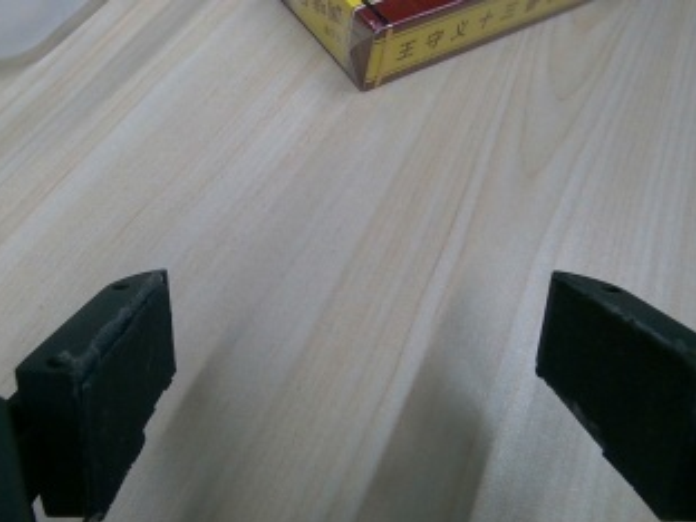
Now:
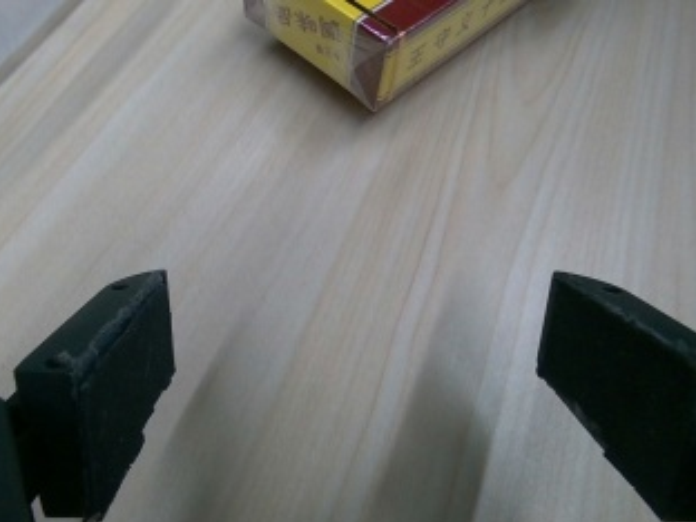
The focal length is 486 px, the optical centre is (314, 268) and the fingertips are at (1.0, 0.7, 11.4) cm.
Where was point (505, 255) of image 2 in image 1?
[530, 242]
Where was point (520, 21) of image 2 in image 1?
[558, 23]
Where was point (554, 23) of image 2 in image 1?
[591, 25]
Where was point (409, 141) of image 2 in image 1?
[442, 125]
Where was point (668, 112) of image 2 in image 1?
out of view
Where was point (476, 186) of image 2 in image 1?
[506, 173]
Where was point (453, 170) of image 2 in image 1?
[485, 156]
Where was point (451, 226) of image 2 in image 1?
[479, 210]
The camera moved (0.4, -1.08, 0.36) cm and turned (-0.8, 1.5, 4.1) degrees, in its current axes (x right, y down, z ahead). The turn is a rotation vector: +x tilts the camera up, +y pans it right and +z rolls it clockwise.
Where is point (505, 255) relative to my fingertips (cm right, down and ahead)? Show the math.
In image 1: (530, 242)
Lens distortion: small
Without the rotation = (530, 242) rotated by (0.8, -1.5, -4.1) degrees = (513, 221)
Shift in y = 221 - 255 = -34 px
Pixels from centre = 221 - 268 = -47 px
Depth = (focal length * move down - pixels from centre * move ahead) / shift = (486 * (-1.08) - (-47) * 0.36) / (-34) = (-524.88 - (-16.92)) / (-34) = -507.96 / (-34) = 14.9 cm
Right of the camera = (x - centre x) * depth / focal length = (505 - 314) * 14.9 / 486 = 5.9 cm
Down from the camera = (y - centre y) * depth / focal length = (255 - 268) * 14.9 / 486 = -0.4 cm
Offset = (right, down, depth) - fingertips = (5.9, -0.4, 14.9) - (1.0, 0.7, 11.4) = (4.9, -1.1, 3.5) cm
Would closing now pinch that exact spot? no
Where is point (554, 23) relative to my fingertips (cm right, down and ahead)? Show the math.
In image 1: (591, 25)
Lens distortion: small
Without the rotation = (591, 25) rotated by (0.8, -1.5, -4.1) degrees = (558, 1)
Shift in y = 1 - 23 = -22 px
Pixels from centre = 1 - 268 = -267 px
Depth = (focal length * move down - pixels from centre * move ahead) / shift = (486 * (-1.08) - (-267) * 0.36) / (-22) = (-524.88 - (-96.12)) / (-22) = -428.76 / (-22) = 19.5 cm
Right of the camera = (x - centre x) * depth / focal length = (554 - 314) * 19.5 / 486 = 9.6 cm
Down from the camera = (y - centre y) * depth / focal length = (23 - 268) * 19.5 / 486 = -9.8 cm
Offset = (right, down, depth) - fingertips = (9.6, -9.8, 19.5) - (1.0, 0.7, 11.4) = (8.6, -10.5, 8.1) cm
Would closing now pinch that exact spot? no
